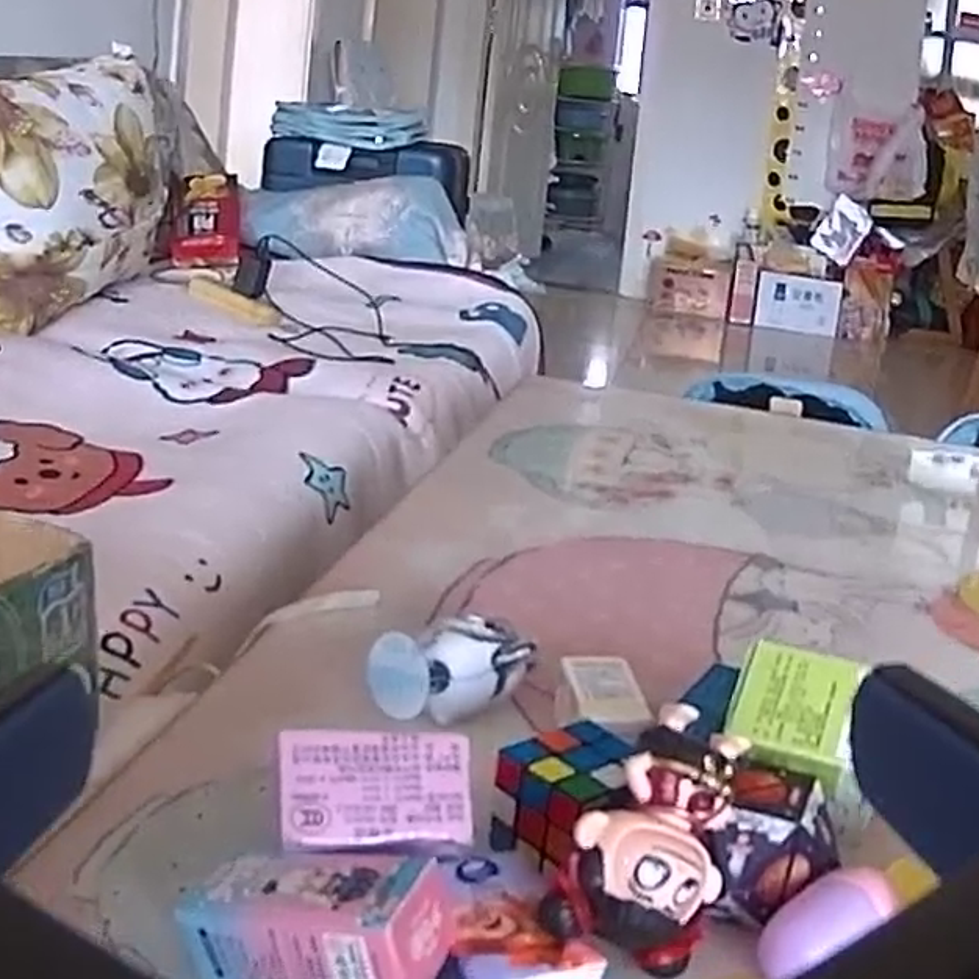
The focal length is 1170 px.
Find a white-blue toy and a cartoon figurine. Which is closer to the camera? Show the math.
White-blue toy: pixel (454, 663), depth ~ 54.9 cm
Cartoon figurine: pixel (665, 856), depth ~ 37.9 cm
Depths: 37.9 < 54.9
Answer: cartoon figurine
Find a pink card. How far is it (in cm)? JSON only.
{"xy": [376, 788], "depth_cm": 39.6}
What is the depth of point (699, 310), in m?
4.451
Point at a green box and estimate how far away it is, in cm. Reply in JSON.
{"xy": [798, 699], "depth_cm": 45.1}
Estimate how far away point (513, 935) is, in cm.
37.5
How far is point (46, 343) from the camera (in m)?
1.443
